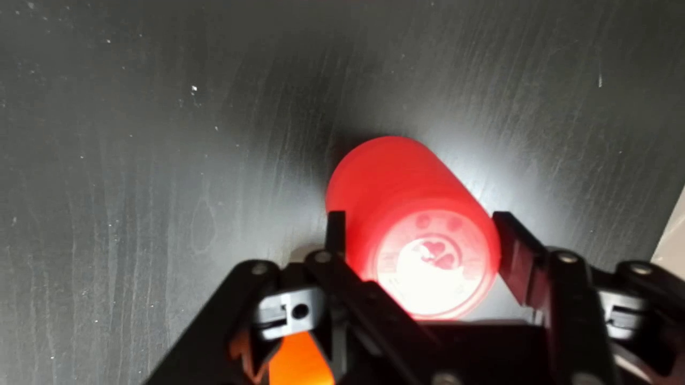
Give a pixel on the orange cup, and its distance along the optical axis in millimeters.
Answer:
[301,363], 175 millimeters

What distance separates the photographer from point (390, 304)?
0.307 feet

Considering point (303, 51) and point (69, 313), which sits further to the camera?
point (69, 313)

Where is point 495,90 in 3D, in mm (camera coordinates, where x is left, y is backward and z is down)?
(-83, -218, -58)

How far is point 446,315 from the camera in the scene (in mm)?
152

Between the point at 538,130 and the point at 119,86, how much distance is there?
22.8cm

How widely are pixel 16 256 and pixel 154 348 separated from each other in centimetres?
9.1

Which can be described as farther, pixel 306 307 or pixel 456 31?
pixel 456 31

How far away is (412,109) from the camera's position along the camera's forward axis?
216 mm

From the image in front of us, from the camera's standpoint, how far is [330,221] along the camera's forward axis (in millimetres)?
149

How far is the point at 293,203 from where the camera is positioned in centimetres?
22.4

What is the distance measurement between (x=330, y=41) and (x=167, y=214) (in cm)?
13.0

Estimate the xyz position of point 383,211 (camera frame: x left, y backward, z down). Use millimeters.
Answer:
(-14, -146, 6)

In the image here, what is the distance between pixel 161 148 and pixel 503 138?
0.190 meters

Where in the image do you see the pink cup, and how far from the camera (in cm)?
(412,214), 14.3 cm

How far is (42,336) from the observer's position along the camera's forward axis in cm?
23.0

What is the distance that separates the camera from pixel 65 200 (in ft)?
0.694

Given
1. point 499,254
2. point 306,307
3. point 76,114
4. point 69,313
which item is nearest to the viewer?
point 306,307

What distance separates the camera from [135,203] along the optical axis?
21.6 centimetres
